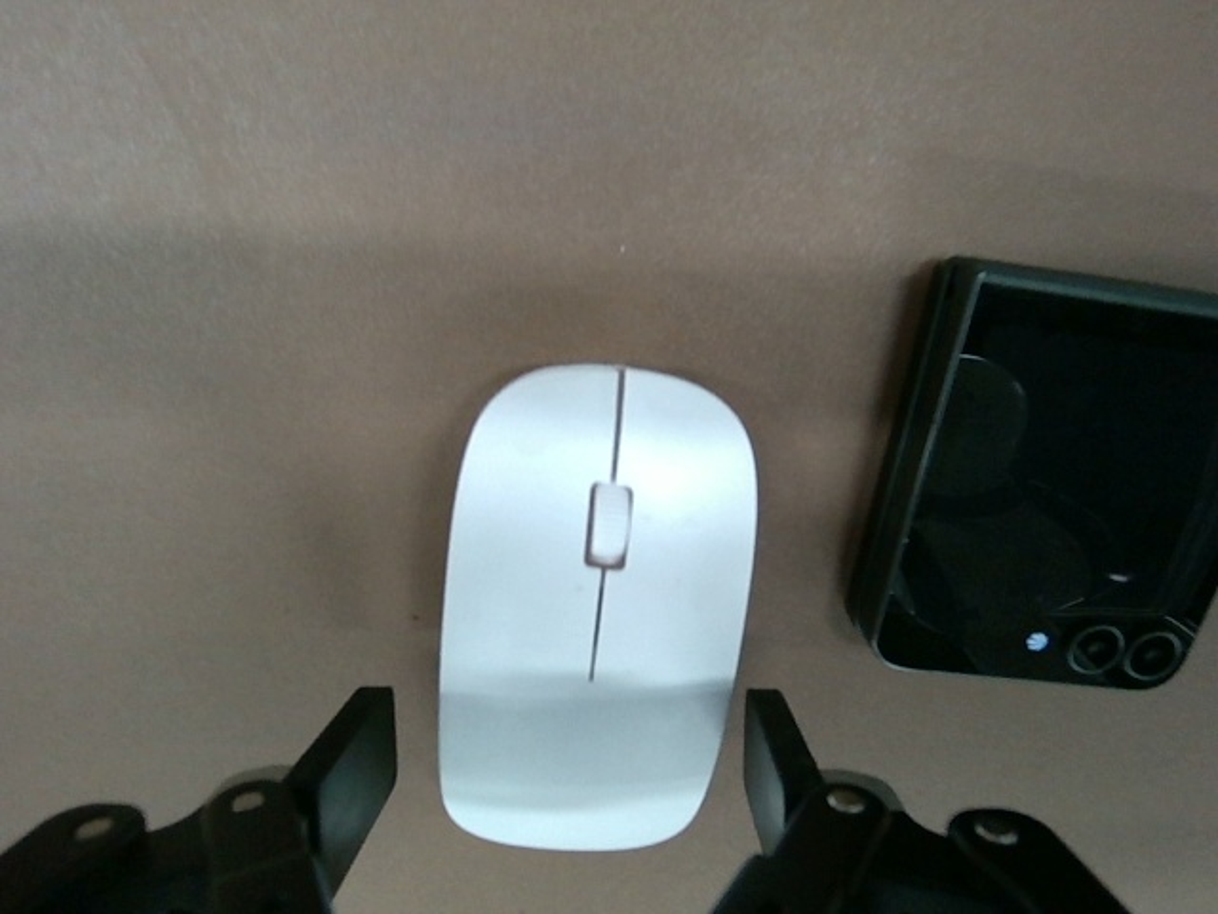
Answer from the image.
is the mouse less than 0.9 in across
Return a boolean.
False
Toward which side of the image, left or right, must the black phone move to be horizontally centred?
Left.
Given the location of the black phone @ x=1041, y=537, what camera-frame translation (left/right, up/down, forward/back) would bring the mouse @ x=598, y=576 to it?
3.5 in right / 0.2 in up / 0.5 in forward.
